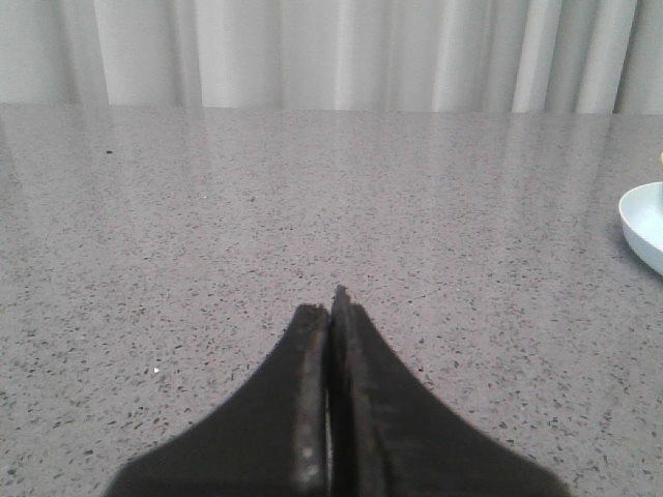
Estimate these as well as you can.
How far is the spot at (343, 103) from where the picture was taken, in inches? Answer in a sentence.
The spot at (343, 103) appears at a camera distance of 27.2 inches.
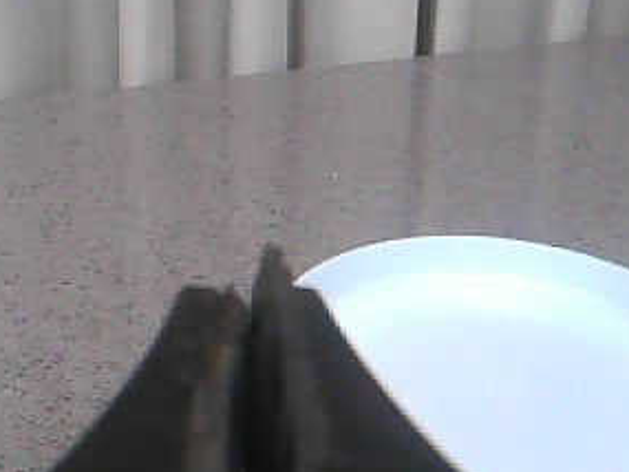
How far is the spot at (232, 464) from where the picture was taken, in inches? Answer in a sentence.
The spot at (232, 464) appears at a camera distance of 3.4 inches.
